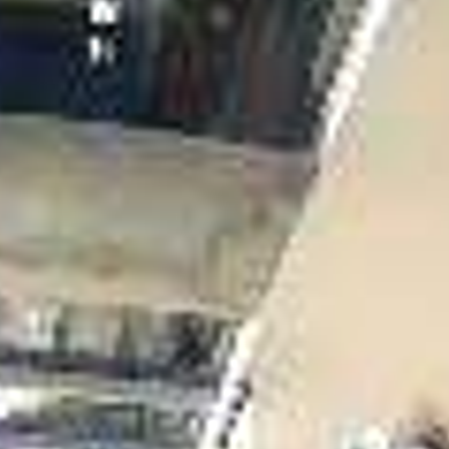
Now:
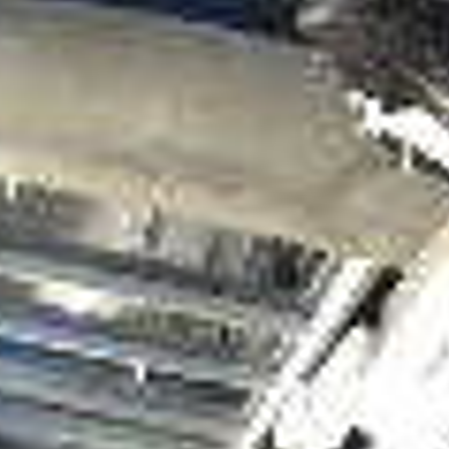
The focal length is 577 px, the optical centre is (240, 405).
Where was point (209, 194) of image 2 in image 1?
[92, 277]
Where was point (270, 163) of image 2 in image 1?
[149, 241]
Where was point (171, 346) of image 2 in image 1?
[88, 435]
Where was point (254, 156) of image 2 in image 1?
[135, 236]
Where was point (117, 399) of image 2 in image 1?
out of view
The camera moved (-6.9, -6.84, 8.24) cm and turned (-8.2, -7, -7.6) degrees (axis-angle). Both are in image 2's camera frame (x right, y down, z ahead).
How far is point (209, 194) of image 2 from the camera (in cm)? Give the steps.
Match in image 1: (92, 277)
Lens distortion: too large to triangulate
Depth ~ 162.1 cm
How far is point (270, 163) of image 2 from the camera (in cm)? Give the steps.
Match in image 1: (149, 241)
Lens distortion: too large to triangulate
Depth ~ 152.6 cm
